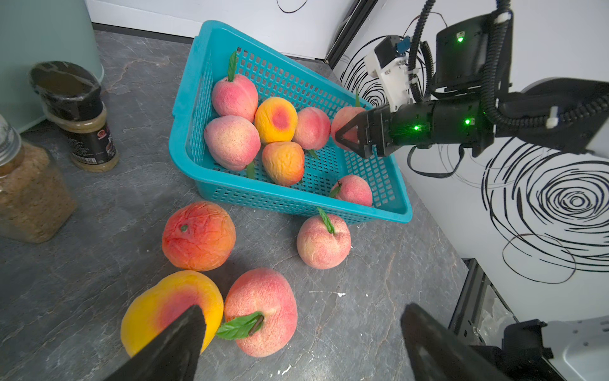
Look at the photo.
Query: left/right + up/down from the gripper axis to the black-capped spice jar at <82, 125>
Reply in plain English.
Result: The sideways and vertical offset from the gripper's axis to the black-capped spice jar at <82, 125> is 0.197 metres left and 0.052 metres up.
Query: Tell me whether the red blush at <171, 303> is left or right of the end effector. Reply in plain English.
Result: Measured against the claw, the red blush at <171, 303> lies left.
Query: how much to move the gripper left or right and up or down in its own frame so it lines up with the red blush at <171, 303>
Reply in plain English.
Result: Aligning the claw with the red blush at <171, 303> in the gripper's own frame takes 0.107 metres left and 0.066 metres down.
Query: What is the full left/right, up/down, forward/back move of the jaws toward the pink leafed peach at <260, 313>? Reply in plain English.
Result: For the tool tip to get to the pink leafed peach at <260, 313>, move it 0.041 metres left, 0.107 metres down and 0.075 metres forward.
